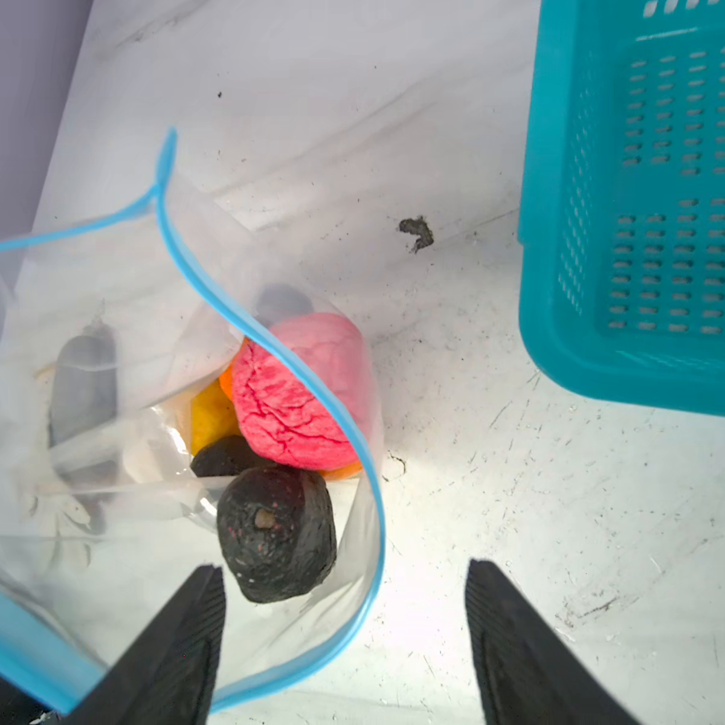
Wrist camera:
Camera depth of the dark food at (277,524) relative to the teal basket at (724,197): closer.
Horizontal direction the teal basket at (724,197) must be moved in the image to align with the gripper: left.
In the frame, the teal basket at (724,197) relative to the dark food at (277,524) is on the right.
To avoid the pink food at (293,434), the gripper should sidestep right.
The way the teal basket at (724,197) must go, vertically in the frame, to land at the pink food at (293,434) is down.
